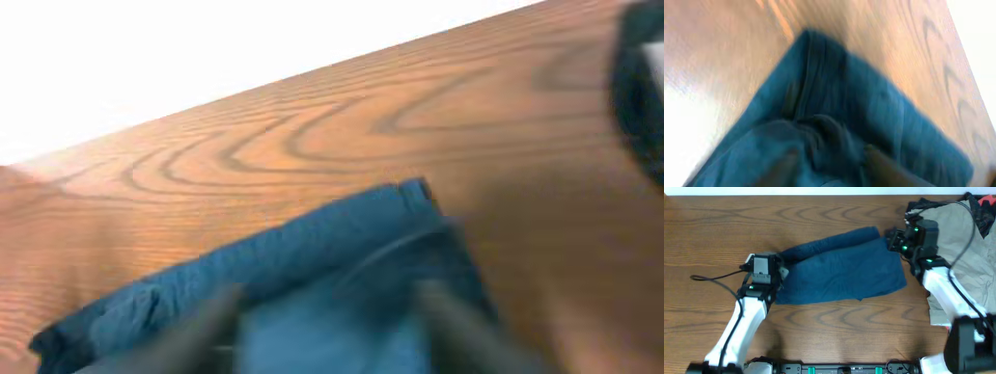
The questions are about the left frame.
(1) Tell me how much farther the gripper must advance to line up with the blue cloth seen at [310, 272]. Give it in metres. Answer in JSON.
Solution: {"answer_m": 0.154}
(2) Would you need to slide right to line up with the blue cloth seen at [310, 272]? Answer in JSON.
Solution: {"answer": false}
